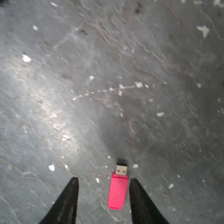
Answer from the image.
Can you confirm the jaws are lined up with the drive near (118, 191) to within 24 mm? Yes or no?
no
How far must the end effector move forward until its tips are level with the drive near (118, 191) in mm?
30 mm
